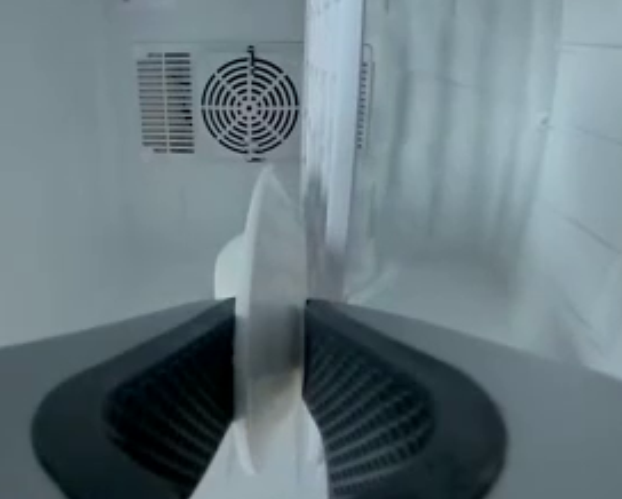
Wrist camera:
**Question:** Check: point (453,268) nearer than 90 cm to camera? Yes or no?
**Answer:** yes

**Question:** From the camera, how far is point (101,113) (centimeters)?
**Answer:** approximately 24.6 cm

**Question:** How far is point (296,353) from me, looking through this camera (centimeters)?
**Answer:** approximately 12.6 cm

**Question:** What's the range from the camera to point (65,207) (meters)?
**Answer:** approximately 0.220 m

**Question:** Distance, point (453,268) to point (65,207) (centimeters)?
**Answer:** approximately 36.2 cm

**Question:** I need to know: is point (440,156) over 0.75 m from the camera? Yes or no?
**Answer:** no

